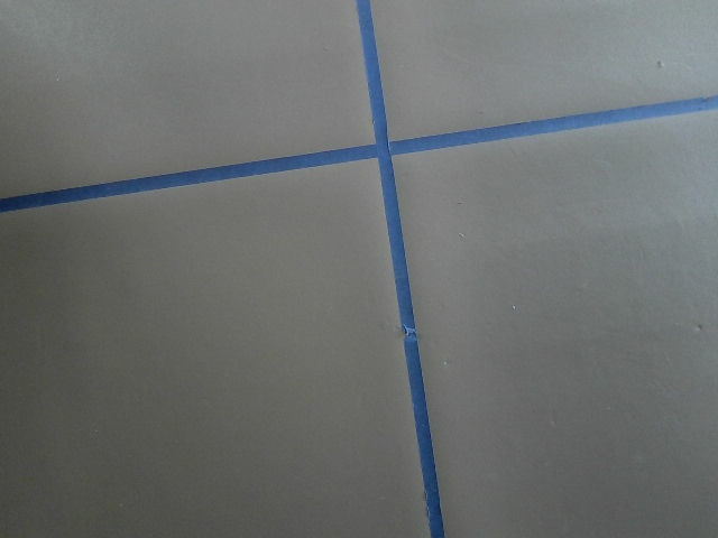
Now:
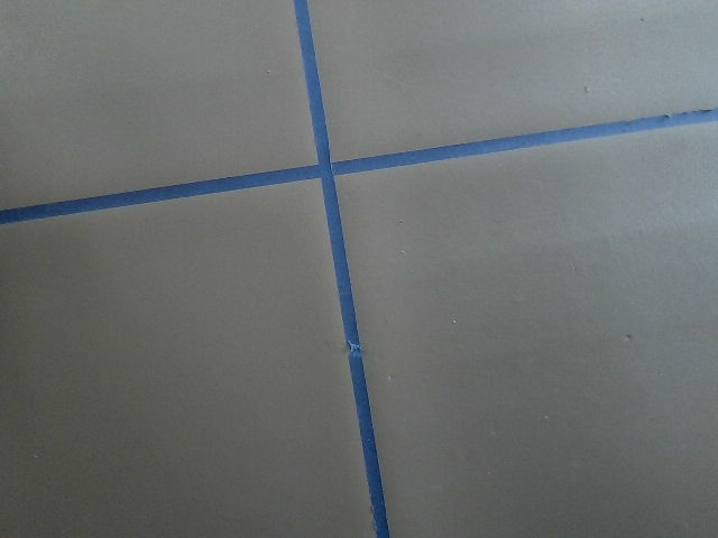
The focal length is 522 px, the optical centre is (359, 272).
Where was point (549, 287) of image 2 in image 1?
[614, 273]
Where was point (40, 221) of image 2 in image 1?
[101, 200]
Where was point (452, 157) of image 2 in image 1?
[515, 136]
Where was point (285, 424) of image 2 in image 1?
[339, 406]
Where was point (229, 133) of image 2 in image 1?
[285, 112]
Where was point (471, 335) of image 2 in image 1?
[531, 322]
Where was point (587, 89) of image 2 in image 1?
[660, 63]
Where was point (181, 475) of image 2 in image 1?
[235, 454]
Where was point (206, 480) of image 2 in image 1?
[261, 459]
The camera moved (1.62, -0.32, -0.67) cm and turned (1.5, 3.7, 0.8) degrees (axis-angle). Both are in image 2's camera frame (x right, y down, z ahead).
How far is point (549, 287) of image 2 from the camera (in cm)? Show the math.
Match in image 1: (614, 273)
Lens distortion: small
Corrected for the turn = (614, 273) rotated by (-1.5, -3.7, -0.8) degrees = (574, 283)
Disparity in x = 574 − 549 = 25 px
Pixels from centre = 574 − 359 = 215 px
Depth = (focal length × move right − pixels from centre × move ahead) ÷ disparity = (522 × 1.62 − 215 × (-0.67)) ÷ 25 = (845.64 − (-144.05)) ÷ 25 = 989.69 ÷ 25 = 39.6 cm
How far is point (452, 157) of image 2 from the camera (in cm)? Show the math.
Match in image 1: (515, 136)
Lens distortion: small
Corrected for the turn = (515, 136) rotated by (-1.5, -3.7, -0.8) degrees = (476, 151)
Disparity in x = 476 − 452 = 24 px
Pixels from centre = 476 − 359 = 117 px
Depth = (focal length × move right − pixels from centre × move ahead) ÷ disparity = (522 × 1.62 − 117 × (-0.67)) ÷ 24 = (845.64 − (-78.39)) ÷ 24 = 924.03 ÷ 24 = 38.5 cm
